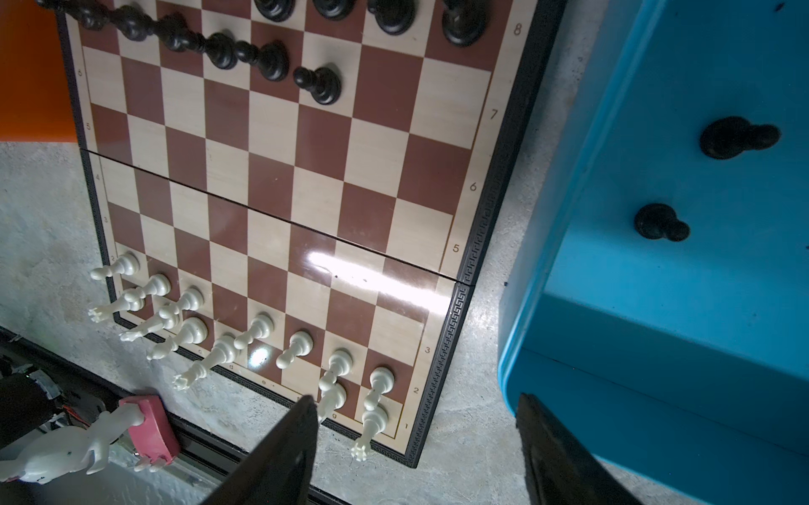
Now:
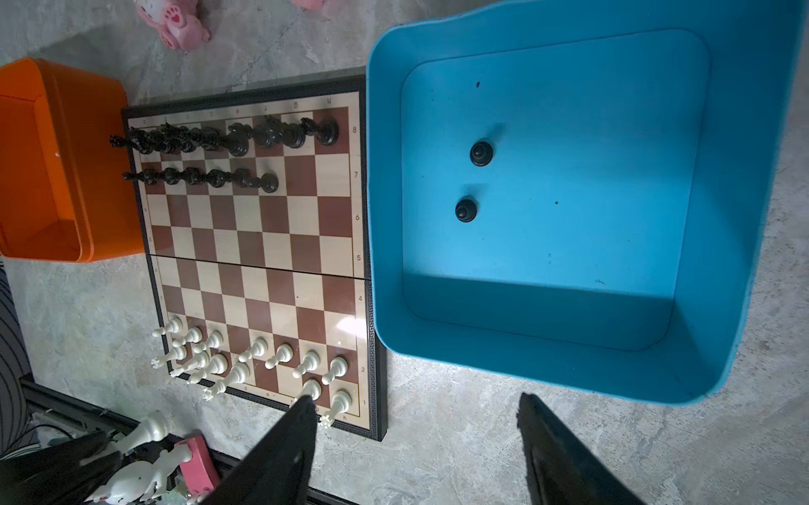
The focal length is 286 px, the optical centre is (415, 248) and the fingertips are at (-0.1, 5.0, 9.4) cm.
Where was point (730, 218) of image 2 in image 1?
out of view
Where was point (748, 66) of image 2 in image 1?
out of view
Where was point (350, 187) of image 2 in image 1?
[476, 135]
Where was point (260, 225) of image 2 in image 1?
[293, 155]
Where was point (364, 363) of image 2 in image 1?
[420, 384]
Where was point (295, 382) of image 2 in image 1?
[307, 377]
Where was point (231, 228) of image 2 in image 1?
[239, 146]
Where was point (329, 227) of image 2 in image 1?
[417, 189]
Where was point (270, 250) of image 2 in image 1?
[304, 198]
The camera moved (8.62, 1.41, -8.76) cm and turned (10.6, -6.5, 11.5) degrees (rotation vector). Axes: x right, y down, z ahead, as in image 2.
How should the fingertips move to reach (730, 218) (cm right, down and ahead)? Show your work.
In image 1: out of view, so can't triangulate
Depth by eye ≈ 13.5 cm
Right of the camera = (x − centre x) × depth / focal length = (730 − 415) × 13.5 / 286 = 14.9 cm
Down from the camera = (y − centre y) × depth / focal length = (218 − 248) × 13.5 / 286 = -1.4 cm
From the fingertips = (right, down, depth) − fingertips = (14.9, -1.4, 13.5) − (-0.1, 5.0, 9.4) = (15.0, -6.4, 4.1) cm
Would closing now pinch that exact spot? no
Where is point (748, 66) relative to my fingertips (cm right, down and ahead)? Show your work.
In image 1: out of view, so can't triangulate
Depth by eye ≈ 12.9 cm
Right of the camera ≈ 15.1 cm
Down from the camera ≈ -7.8 cm
From the fingertips = (right, down, depth) − fingertips = (15.1, -7.8, 12.9) − (-0.1, 5.0, 9.4) = (15.2, -12.8, 3.5) cm
Would closing now pinch that exact spot? no
